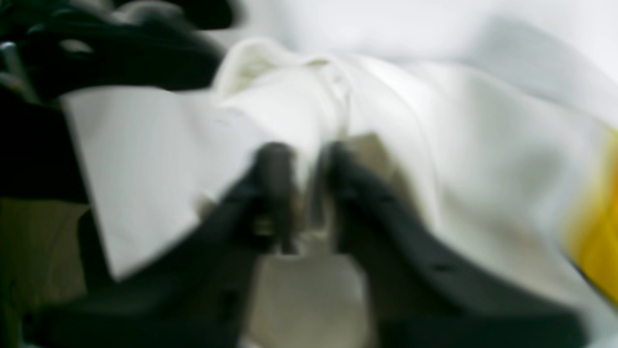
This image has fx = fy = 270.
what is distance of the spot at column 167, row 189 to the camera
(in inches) It's roughly 9.8 inches from the lens.
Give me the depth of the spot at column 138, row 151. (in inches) Somewhere near 10.3 inches.
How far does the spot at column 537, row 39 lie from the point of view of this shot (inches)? The camera is 6.4 inches from the spot at column 537, row 39.
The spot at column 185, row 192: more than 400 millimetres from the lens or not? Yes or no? No
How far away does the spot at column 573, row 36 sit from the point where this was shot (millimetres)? About 153 millimetres.
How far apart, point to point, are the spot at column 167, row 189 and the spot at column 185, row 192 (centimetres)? It comes to 2.1 centimetres.
